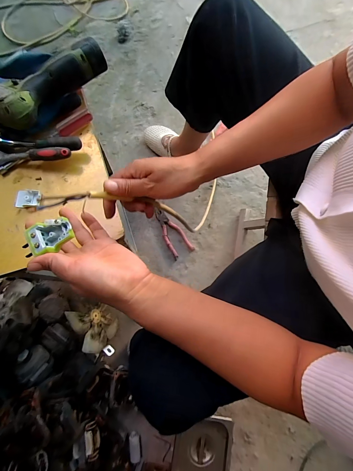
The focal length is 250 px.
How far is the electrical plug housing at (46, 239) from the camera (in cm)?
27.4
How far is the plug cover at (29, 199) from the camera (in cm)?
39.4
